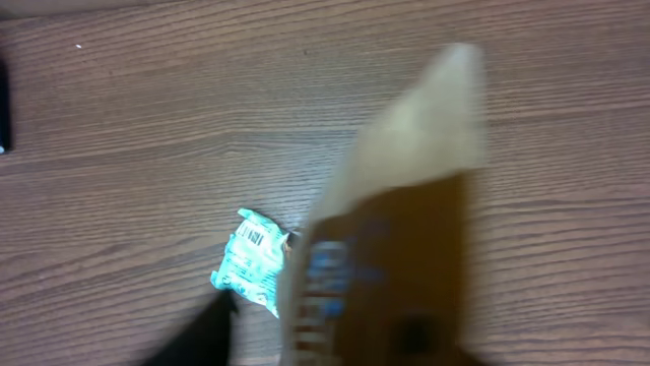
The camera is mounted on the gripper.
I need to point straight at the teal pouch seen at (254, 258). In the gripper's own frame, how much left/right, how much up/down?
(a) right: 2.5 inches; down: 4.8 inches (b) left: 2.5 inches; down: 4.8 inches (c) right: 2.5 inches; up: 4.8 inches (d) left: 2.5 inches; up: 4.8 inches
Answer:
b
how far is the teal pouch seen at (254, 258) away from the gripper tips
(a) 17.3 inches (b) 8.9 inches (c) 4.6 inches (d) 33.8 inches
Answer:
b
